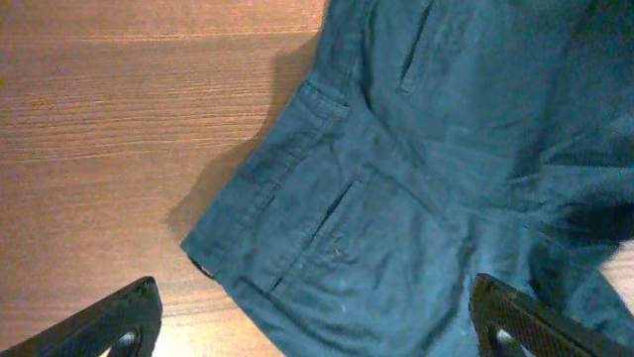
[INFO] the back pocket at pixel (416, 178) depth from viewpoint: 332mm
[INFO] fingertip-to-back pocket at pixel (416, 178) lateral offset: 101mm right
